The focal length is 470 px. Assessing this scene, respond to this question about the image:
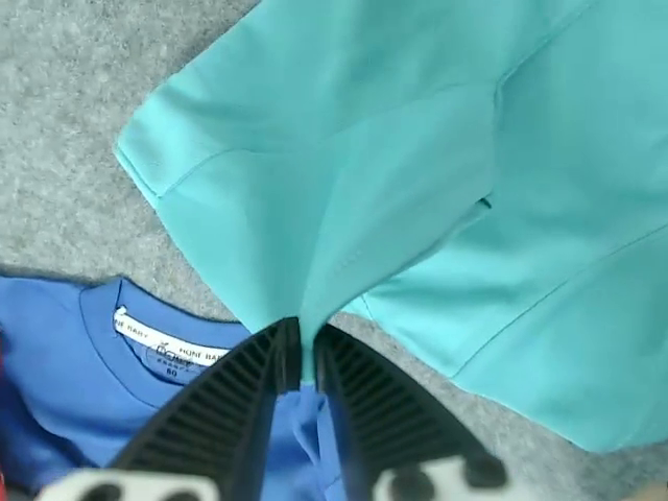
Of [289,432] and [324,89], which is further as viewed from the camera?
[289,432]

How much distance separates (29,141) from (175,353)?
13.6cm

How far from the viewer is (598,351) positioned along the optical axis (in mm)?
221

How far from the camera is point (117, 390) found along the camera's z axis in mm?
272

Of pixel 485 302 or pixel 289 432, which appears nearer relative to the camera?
pixel 485 302

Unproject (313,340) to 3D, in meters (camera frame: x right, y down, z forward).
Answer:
(-0.005, 0.024, 0.127)

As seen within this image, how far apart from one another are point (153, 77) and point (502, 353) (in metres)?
0.213

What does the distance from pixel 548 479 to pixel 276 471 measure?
142mm

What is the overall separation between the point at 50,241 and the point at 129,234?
1.90 inches

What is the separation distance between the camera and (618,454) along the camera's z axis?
0.236 meters

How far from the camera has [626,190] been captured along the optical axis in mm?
208

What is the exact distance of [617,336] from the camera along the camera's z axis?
0.720 ft

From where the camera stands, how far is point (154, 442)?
0.085m

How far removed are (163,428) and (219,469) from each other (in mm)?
16

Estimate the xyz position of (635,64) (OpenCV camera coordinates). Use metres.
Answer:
(0.127, -0.079, 0.197)

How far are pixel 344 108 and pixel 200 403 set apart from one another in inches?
5.71

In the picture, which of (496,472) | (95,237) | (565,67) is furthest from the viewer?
(95,237)

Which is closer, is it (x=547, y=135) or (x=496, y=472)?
(x=496, y=472)

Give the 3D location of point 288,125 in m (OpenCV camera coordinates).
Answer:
(-0.019, -0.056, 0.208)

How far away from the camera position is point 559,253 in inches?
8.43

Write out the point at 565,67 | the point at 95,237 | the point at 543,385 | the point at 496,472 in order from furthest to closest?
the point at 95,237
the point at 543,385
the point at 565,67
the point at 496,472

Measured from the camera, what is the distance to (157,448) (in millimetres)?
84

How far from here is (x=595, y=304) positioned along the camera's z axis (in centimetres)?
21.8
